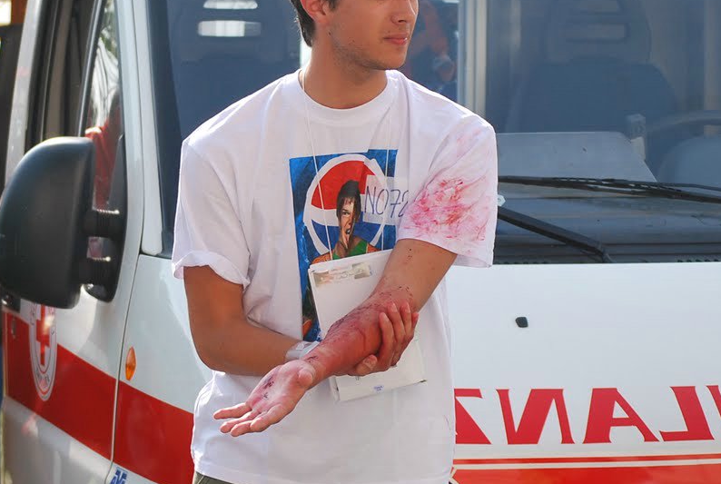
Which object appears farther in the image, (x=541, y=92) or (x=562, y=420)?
(x=541, y=92)

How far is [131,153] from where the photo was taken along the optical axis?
14.6ft

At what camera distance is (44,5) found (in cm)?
524

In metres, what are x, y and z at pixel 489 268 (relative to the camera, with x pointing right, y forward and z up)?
(0.28, 4.05, -0.06)

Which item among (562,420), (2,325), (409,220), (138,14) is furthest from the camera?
(2,325)

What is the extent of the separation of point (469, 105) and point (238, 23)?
1.99ft

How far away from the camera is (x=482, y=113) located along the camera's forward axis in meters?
4.65

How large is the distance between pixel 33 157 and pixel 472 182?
53.8 inches

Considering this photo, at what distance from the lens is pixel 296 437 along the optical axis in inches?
126

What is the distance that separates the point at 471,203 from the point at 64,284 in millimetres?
1441

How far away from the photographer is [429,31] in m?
4.71

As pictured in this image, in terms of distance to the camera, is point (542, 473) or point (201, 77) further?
point (201, 77)

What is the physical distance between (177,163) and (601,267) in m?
0.99

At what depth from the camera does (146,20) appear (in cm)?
450

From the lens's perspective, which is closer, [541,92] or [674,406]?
[674,406]

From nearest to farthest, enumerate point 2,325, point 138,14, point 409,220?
point 409,220
point 138,14
point 2,325

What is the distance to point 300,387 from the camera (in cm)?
295

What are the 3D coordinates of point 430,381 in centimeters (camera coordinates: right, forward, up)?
(12, 327, -24)

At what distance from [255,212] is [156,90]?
1.23 meters

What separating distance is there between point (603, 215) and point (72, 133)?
4.98 ft

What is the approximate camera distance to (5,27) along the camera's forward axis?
21.6ft

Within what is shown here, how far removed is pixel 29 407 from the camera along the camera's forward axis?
5.24 metres

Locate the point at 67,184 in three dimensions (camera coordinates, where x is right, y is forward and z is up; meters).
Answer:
(-0.67, 4.25, 0.13)
